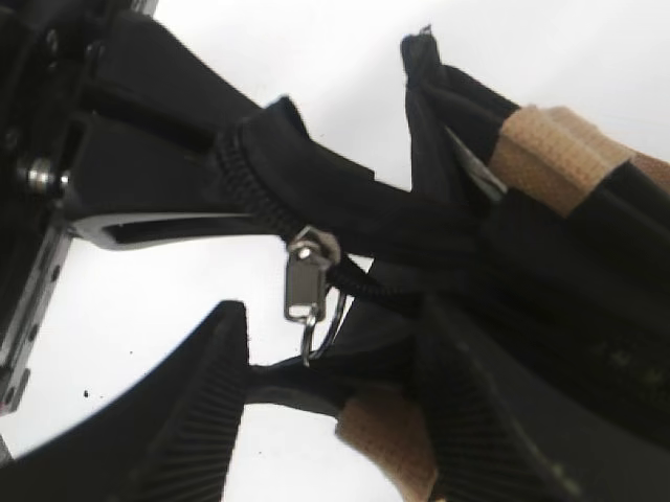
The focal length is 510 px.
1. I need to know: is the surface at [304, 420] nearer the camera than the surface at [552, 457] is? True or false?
False.
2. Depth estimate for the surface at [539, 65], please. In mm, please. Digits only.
314
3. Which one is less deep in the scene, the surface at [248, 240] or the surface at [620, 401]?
surface at [620, 401]
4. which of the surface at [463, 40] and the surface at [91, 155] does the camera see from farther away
surface at [463, 40]
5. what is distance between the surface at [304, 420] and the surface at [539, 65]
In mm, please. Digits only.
261
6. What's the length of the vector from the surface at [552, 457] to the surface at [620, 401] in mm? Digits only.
75
